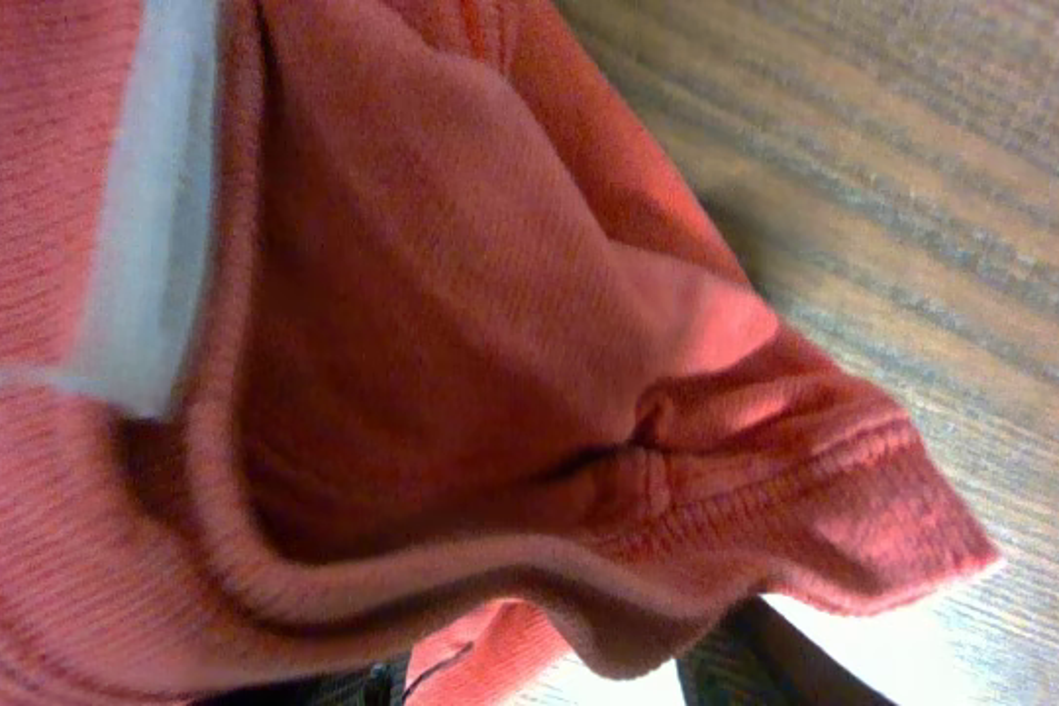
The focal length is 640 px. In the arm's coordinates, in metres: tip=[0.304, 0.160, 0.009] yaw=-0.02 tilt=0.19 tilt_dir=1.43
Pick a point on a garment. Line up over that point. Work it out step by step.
Garment: at (514, 448)
Where the gripper would land: (540, 584)
Gap right in the picture ≈ -0.004 m
Gap up in the picture ≈ 0.019 m
Picture right, in the arm's axes = (cos(yaw), sin(yaw)) = (cos(-0.02), sin(-0.02)) = (1.000, -0.020)
Picture up, in the arm's axes = (-sin(yaw), cos(yaw)) = (0.020, 1.000)
Move = gap right × picture right + gap up × picture up = -0.004 × (1.000, -0.020) + 0.019 × (0.020, 1.000) = (-0.004, 0.019) m
Target = tip + move = (0.304, 0.160) + (-0.004, 0.019) = (0.300, 0.179) m
Length of the move = √((-0.004)² + 0.019²) = 0.019 m
Lined up to begin with (within 0.02 m)? 0.019 < 0.02, so yes
